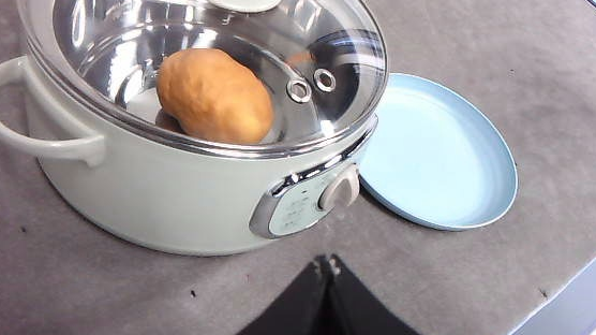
Q: How close are the fingertips to the steamer at (x=190, y=173), distance-wise? No need to be exact.
A: Roughly 155 millimeters.
Q: What direction, left or right, puts the gripper in line with the golden-brown potato at (x=214, y=95)?
A: Left.
Q: Camera distance of the plate at (x=437, y=155)? No need to be exact.
A: Roughly 515 millimeters.
